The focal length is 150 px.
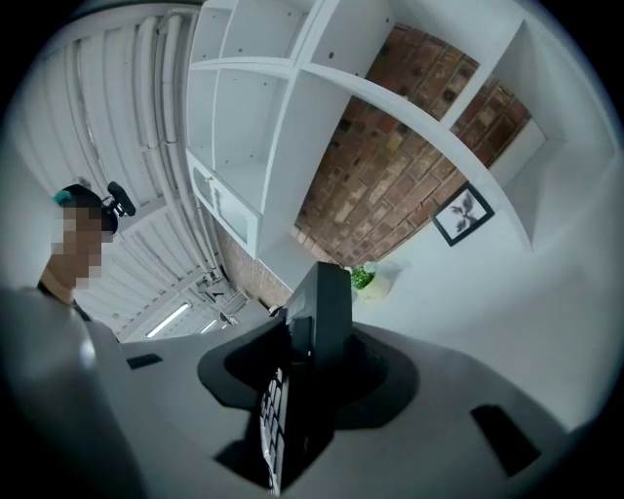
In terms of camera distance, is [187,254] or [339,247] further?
[187,254]

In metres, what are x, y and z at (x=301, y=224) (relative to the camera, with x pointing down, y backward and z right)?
(-0.128, -0.841, -0.057)

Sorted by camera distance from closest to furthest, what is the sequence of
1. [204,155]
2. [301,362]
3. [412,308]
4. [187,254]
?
1. [301,362]
2. [412,308]
3. [204,155]
4. [187,254]

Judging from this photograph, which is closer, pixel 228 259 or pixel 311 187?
pixel 311 187

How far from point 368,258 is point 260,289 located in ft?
6.429

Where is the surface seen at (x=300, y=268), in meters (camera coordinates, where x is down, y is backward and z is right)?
(0.111, -0.741, -0.055)

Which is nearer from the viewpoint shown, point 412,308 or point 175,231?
point 412,308

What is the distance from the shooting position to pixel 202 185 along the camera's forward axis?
69.6 centimetres

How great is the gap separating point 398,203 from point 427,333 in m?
0.428

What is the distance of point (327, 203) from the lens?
663 mm

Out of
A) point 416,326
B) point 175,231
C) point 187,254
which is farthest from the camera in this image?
point 187,254

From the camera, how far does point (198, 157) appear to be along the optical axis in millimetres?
529

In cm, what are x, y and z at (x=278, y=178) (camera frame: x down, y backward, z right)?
(-19.4, -39.2, -9.4)

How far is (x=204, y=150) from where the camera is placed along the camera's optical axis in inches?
22.37

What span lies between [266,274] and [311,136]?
4.999ft

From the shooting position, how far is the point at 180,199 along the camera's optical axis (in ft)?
4.209

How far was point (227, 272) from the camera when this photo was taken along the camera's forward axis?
3296mm

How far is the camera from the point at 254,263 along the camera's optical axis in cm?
169.3

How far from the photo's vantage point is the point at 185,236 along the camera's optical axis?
5.238ft

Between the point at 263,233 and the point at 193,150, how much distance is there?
1.945 feet

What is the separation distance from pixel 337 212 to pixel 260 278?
1548mm

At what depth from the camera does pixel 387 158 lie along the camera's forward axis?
0.418 meters

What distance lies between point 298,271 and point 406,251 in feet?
1.597
